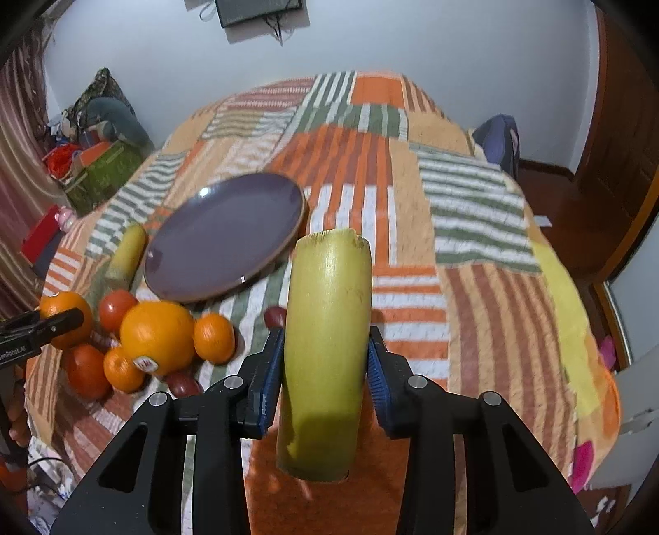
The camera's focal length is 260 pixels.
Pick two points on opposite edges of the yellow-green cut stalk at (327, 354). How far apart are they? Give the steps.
Physical size ≈ 3.3 cm
Edges: (283, 350), (366, 358)
Size in the image = √((366 - 283)² + (358 - 350)²) = 83 px
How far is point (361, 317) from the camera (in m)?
0.096
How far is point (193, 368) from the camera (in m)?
0.162
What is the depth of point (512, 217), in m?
0.216
